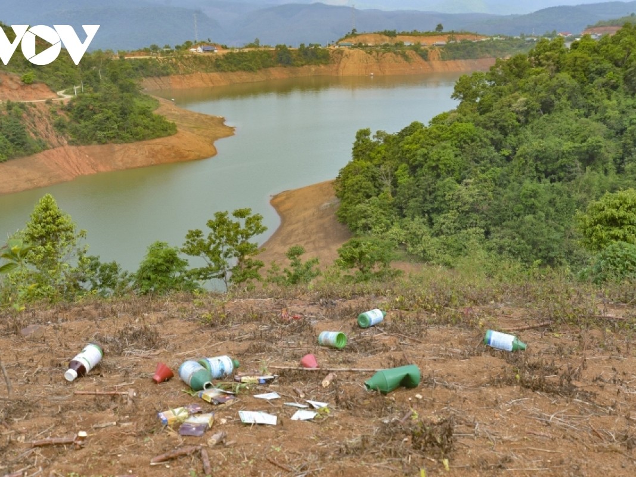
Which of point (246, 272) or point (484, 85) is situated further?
point (484, 85)

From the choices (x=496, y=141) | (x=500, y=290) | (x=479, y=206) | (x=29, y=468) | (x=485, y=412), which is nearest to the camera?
(x=29, y=468)

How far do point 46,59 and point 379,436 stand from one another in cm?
4211

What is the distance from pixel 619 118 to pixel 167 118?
2645 centimetres

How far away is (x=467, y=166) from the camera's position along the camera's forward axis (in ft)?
60.7

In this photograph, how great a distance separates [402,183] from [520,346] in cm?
1481

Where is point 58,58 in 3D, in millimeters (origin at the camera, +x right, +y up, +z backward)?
(-18574, 12916, -39411)

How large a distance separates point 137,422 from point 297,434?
87 cm

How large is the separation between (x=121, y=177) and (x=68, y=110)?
23.0 feet

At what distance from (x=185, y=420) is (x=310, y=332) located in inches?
64.9

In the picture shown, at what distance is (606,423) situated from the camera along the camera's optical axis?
2995mm

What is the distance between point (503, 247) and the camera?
15221mm

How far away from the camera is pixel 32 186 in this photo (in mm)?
24433

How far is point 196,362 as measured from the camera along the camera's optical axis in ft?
11.6

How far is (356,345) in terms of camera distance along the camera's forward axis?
4.10 m

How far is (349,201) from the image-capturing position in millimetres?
19039

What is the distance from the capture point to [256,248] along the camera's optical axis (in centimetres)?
1314

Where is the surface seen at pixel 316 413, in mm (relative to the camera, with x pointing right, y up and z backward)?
(-7, -959, -3025)

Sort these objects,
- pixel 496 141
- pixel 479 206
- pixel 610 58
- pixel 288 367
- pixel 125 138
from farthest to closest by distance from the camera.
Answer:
1. pixel 125 138
2. pixel 610 58
3. pixel 496 141
4. pixel 479 206
5. pixel 288 367

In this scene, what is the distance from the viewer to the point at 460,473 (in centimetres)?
253

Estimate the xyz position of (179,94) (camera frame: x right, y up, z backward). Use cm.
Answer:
(-1324, 1378, -5276)

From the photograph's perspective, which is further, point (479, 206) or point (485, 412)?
point (479, 206)

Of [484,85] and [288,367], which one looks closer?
[288,367]
